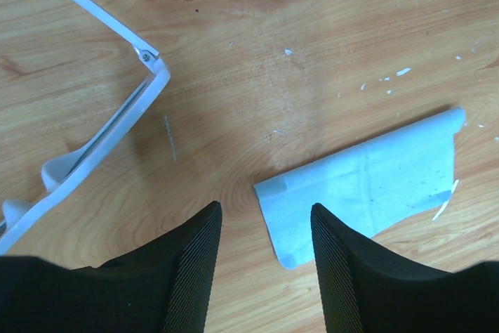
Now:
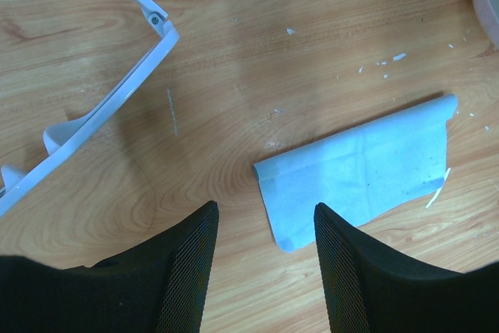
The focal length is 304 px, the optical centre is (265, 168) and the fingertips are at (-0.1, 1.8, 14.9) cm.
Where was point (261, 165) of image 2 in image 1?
[261, 185]
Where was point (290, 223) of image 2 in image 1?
[293, 240]
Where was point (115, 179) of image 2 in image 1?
[116, 204]
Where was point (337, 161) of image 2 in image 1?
[339, 179]
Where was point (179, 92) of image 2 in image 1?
[176, 118]
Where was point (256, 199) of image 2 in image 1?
[257, 218]
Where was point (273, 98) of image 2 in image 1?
[272, 119]
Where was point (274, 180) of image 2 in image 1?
[275, 199]
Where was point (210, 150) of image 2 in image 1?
[209, 173]
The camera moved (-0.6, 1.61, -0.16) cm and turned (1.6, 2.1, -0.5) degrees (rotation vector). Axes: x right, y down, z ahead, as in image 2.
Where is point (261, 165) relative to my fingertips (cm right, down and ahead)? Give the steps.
Match in image 1: (261, 185)
Lens distortion: small
With the camera's turn undone = (261, 185) rotated by (-1.6, -2.1, 0.5) degrees = (250, 193)
Parallax in y = 193 - 165 = 28 px
Pixels from centre = 193 - 168 = 25 px
Depth = (focal length * move down - pixels from centre * move ahead) / parallax = (304 * 1.61 - 25 * (-0.16)) / 28 = (489.44 - (-4)) / 28 = 493.44 / 28 = 17.6 cm
Right of the camera = (x - centre x) * depth / focal length = (261 - 265) * 17.6 / 304 = -0.2 cm
Down from the camera = (y - centre y) * depth / focal length = (165 - 168) * 17.6 / 304 = -0.2 cm
Offset = (right, down, depth) - fingertips = (-0.2, -0.2, 17.6) - (-0.1, 1.8, 14.9) = (-0.1, -2.0, 2.7) cm
If I closed now, would that point be between the fingertips? no
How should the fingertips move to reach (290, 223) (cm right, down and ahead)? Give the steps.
Match in image 1: (293, 240)
Lens distortion: small
With the camera's turn undone = (293, 240) rotated by (-1.6, -2.1, 0.5) degrees = (281, 249)
Parallax in y = 249 - 223 = 26 px
Pixels from centre = 249 - 168 = 81 px
Depth = (focal length * move down - pixels from centre * move ahead) / parallax = (304 * 1.61 - 81 * (-0.16)) / 26 = (489.44 - (-12.96)) / 26 = 502.4 / 26 = 19.3 cm
Right of the camera = (x - centre x) * depth / focal length = (290 - 265) * 19.3 / 304 = 1.6 cm
Down from the camera = (y - centre y) * depth / focal length = (223 - 168) * 19.3 / 304 = 3.5 cm
Offset = (right, down, depth) - fingertips = (1.6, 3.5, 19.3) - (-0.1, 1.8, 14.9) = (1.7, 1.7, 4.4) cm
If I closed now, would that point be between the fingertips? no
